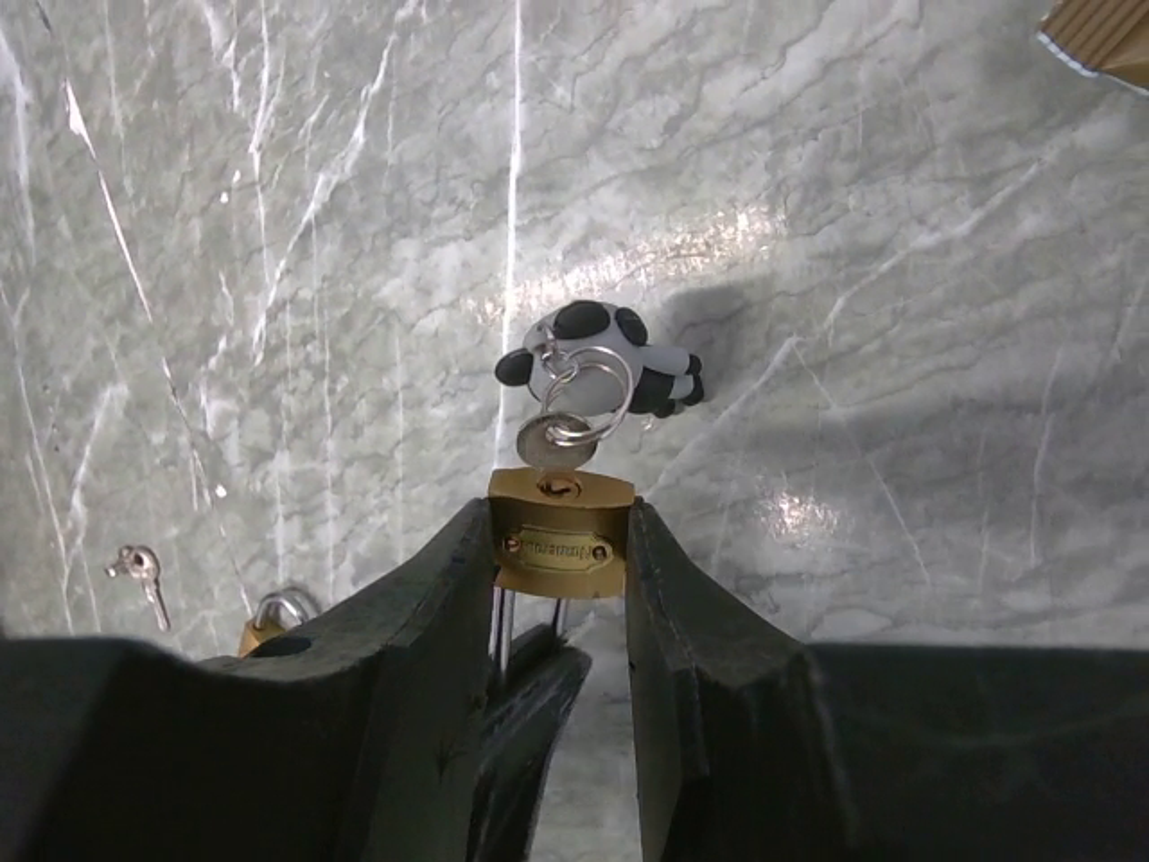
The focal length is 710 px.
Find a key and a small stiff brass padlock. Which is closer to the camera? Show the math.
Key: pixel (137, 561), depth ≈ 34.5 cm
Small stiff brass padlock: pixel (561, 521), depth ≈ 14.6 cm
Compare the depths: 14.6 < 34.5
Closer: small stiff brass padlock
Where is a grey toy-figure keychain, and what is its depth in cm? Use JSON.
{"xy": [665, 369], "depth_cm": 15.6}
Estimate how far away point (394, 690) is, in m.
0.067
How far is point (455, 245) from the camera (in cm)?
21.4
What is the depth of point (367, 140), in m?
0.219
